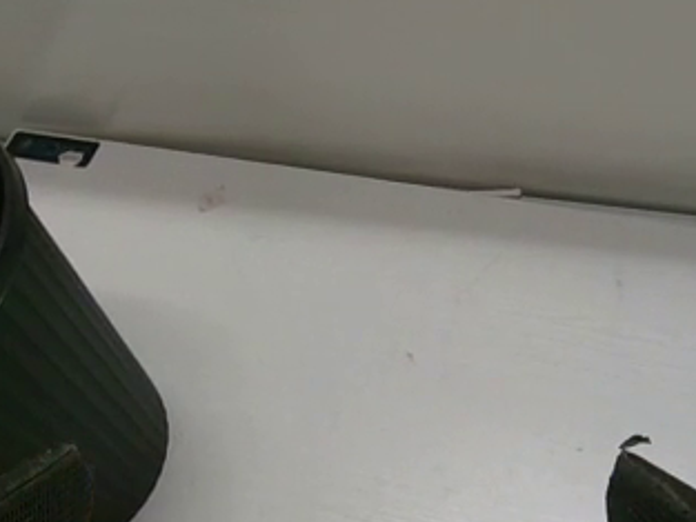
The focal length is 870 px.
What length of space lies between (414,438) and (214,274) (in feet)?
0.817

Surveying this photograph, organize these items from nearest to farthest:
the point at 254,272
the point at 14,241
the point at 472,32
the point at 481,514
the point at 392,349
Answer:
1. the point at 14,241
2. the point at 481,514
3. the point at 472,32
4. the point at 392,349
5. the point at 254,272

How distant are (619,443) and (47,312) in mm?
391

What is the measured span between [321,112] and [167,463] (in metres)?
0.322

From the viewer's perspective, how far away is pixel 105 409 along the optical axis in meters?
0.592

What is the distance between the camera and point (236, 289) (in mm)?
765

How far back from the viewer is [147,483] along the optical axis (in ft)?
2.165

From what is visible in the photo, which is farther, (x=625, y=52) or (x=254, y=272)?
(x=254, y=272)

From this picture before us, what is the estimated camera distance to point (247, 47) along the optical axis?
72.9cm

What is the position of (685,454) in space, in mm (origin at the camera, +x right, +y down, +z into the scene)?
(235, 134, 585)

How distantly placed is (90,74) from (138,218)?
0.137m

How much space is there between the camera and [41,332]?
0.512 m

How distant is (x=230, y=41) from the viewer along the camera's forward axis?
28.79 inches

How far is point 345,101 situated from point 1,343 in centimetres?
36.8

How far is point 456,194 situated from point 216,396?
0.884 feet

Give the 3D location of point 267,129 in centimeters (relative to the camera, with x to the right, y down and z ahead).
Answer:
(-7.2, -11.7, 81.5)

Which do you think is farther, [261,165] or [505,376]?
[261,165]

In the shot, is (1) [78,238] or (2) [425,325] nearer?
(2) [425,325]

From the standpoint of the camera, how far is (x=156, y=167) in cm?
87.8

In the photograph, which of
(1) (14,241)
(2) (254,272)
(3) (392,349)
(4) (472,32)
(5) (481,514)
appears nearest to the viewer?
(1) (14,241)

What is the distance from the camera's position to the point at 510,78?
662 mm

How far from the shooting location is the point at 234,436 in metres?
0.678

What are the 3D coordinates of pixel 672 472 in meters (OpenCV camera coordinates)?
(0.224, 0.145, 0.580)
